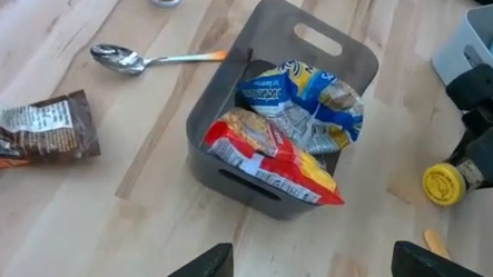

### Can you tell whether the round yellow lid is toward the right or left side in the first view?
right

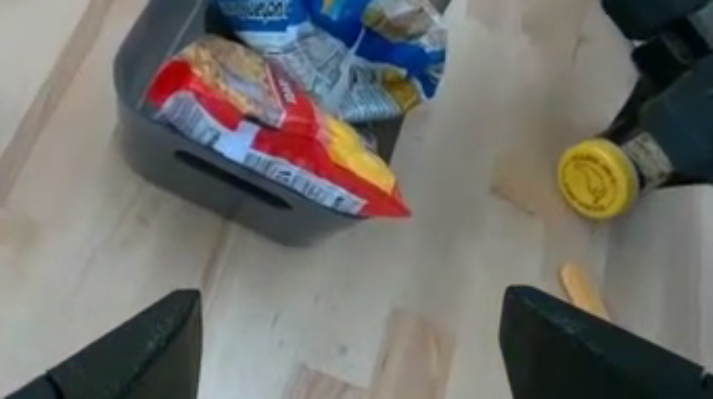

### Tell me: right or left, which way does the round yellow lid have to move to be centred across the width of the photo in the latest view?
left

